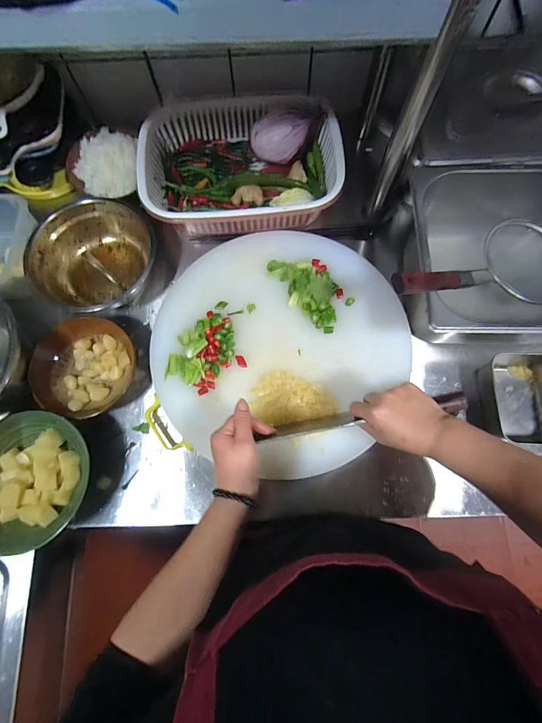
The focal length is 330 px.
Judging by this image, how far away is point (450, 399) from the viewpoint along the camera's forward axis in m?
0.42

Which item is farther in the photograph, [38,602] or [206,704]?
[38,602]

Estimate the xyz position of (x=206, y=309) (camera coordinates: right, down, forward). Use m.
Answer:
(-0.107, -0.087, 0.549)

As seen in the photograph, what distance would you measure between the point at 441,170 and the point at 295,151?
247mm

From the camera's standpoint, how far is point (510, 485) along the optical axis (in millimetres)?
308

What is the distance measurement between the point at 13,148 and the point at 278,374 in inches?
21.48

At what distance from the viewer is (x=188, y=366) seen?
1.700ft

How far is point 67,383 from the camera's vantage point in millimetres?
530

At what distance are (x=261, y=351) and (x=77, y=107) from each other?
1.822 feet

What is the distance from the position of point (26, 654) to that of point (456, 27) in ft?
2.92

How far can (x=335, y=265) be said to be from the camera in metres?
0.57

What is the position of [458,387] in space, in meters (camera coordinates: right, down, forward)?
(0.299, 0.041, 0.527)

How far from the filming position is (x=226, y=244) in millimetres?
589

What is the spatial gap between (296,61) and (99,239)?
47.1cm

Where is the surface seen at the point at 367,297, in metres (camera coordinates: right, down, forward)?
(0.161, -0.107, 0.551)

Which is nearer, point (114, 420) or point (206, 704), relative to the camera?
point (206, 704)

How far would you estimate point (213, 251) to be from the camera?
0.58 meters

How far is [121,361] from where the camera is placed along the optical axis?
531 mm

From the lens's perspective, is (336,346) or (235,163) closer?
(336,346)

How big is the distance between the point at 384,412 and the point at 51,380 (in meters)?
0.50

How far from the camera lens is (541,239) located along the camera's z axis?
1.847 feet

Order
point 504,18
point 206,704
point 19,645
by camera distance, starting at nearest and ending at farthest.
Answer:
point 206,704 < point 19,645 < point 504,18

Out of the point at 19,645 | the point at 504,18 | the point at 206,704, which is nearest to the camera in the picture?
the point at 206,704
